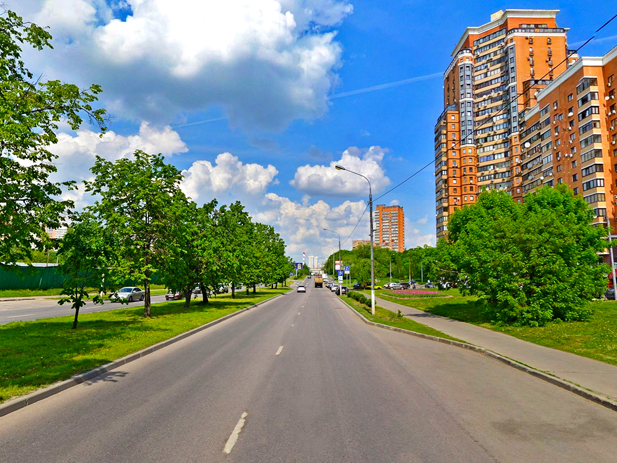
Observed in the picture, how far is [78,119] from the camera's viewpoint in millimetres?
11822

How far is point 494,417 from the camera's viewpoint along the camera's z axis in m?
6.33

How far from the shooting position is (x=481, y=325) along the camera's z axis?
63.8 ft

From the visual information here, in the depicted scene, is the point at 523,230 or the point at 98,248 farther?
the point at 523,230

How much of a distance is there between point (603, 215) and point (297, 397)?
65.6 m

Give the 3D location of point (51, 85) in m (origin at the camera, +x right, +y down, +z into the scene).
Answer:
(-7.55, -4.28, 11.23)

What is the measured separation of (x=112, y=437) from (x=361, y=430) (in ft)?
11.3

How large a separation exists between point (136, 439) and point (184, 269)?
2072 centimetres

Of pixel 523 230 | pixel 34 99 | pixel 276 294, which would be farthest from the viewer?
pixel 276 294

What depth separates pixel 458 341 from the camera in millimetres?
14165

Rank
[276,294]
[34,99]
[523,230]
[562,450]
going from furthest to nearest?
[276,294] > [523,230] > [34,99] > [562,450]

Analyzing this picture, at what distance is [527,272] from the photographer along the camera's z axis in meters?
18.0

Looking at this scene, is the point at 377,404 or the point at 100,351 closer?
the point at 377,404

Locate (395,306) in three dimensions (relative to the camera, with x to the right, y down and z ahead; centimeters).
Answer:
(760, 659, 3457)

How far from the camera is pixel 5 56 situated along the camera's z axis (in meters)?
11.6

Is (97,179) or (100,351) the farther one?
(97,179)

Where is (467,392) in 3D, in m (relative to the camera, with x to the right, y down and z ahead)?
(3.14, 3.17, 7.81)

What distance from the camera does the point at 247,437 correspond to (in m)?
5.25

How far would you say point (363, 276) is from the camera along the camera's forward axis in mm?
75638

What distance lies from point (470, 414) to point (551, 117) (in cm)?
7655

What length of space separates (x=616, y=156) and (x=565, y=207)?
129 ft

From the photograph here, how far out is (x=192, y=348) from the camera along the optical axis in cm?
1259

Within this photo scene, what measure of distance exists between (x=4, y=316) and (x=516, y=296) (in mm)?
26493
